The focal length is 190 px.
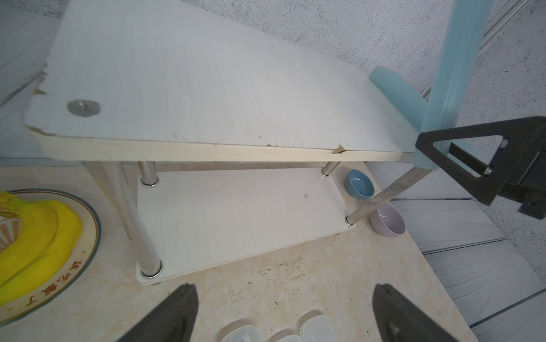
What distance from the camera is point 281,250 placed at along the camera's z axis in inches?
18.68

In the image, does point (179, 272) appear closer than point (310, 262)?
Yes

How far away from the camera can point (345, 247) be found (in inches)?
22.00

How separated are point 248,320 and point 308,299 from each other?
0.473ft

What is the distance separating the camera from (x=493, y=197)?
0.14m

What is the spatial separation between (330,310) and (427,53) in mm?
697

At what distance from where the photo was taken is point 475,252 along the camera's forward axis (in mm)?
592

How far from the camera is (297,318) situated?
40.6cm

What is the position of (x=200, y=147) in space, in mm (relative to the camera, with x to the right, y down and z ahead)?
(-48, -19, 116)

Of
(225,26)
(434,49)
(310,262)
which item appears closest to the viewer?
(225,26)

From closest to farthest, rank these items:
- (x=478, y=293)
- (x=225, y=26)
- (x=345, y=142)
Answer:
(x=345, y=142) < (x=225, y=26) < (x=478, y=293)

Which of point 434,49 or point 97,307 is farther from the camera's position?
point 434,49

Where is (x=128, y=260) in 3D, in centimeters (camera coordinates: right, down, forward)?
(-27.5, 13.4, 34.6)

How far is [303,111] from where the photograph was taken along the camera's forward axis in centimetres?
18.3

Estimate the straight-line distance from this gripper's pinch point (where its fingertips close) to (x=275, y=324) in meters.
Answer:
0.36

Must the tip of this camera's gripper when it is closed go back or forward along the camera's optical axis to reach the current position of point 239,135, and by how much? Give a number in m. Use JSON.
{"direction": "forward", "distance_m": 0.036}

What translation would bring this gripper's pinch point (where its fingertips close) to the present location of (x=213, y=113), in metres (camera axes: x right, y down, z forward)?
(-0.046, -0.094, 0.037)

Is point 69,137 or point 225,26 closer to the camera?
point 69,137

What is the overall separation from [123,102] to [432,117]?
0.834 ft

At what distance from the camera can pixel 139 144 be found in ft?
0.33

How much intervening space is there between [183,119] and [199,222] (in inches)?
11.36

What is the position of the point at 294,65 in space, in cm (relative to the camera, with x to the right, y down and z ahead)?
(1.8, -13.1, 23.1)

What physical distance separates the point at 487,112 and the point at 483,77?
0.10 metres

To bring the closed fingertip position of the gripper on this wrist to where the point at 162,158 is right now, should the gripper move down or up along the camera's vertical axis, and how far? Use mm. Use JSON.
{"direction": "up", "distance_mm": 63}

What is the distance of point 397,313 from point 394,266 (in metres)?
0.64

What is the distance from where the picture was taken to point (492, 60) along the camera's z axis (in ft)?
1.82

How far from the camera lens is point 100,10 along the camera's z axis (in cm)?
14.5
